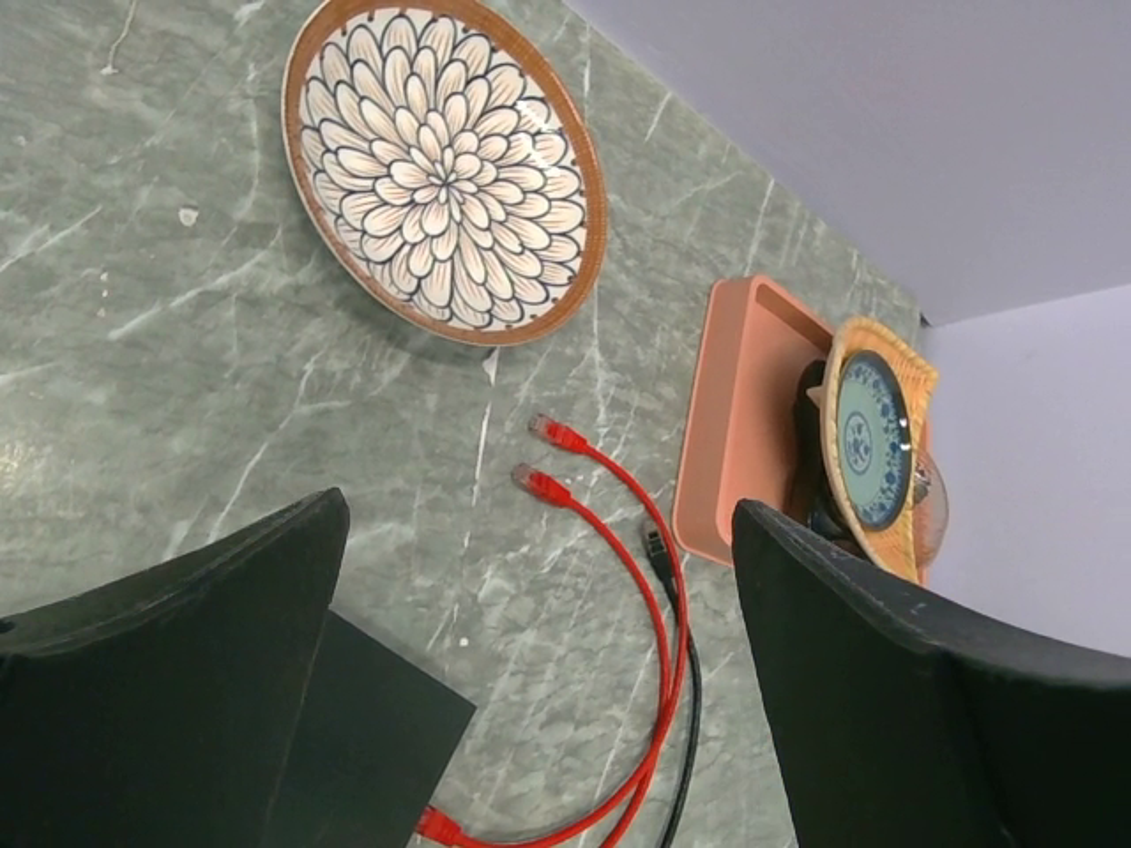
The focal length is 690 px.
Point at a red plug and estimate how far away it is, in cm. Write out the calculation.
Pixel: (543, 424)
Opposite edges: (530, 420), (587, 448)
Size in the image = sqrt((587 - 530)^2 + (448 - 420)^2) = 64 px
Physical size ≈ 4.2 cm
Distance from the camera = focal length * physical size / size in the image = 690 * 4.2 / 64 = 45.3 cm
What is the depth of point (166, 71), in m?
0.320
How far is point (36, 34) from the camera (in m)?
0.289
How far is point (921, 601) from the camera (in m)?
0.089
